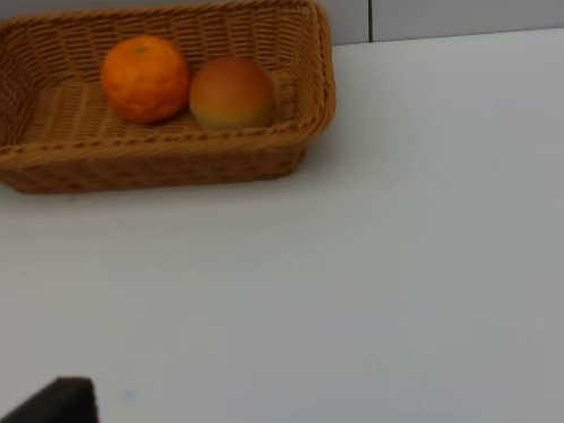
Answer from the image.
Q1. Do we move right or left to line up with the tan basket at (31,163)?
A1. left

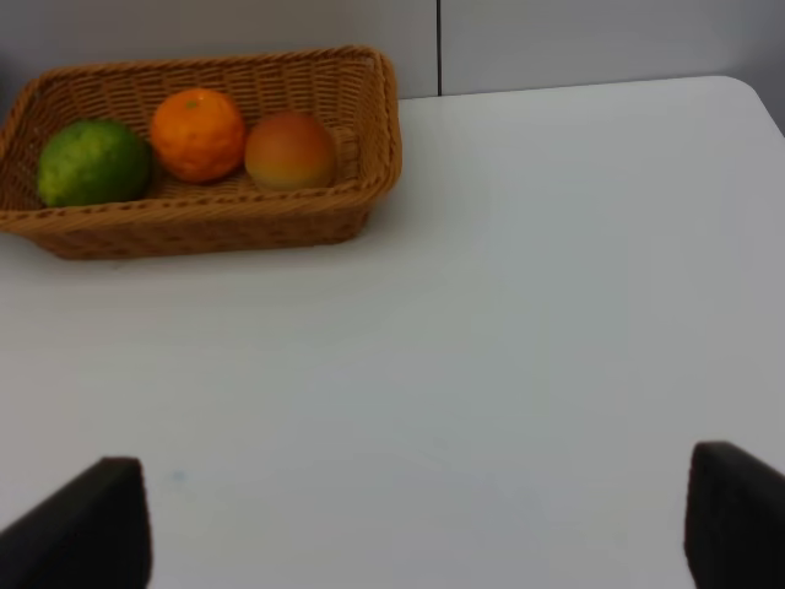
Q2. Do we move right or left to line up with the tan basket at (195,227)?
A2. left

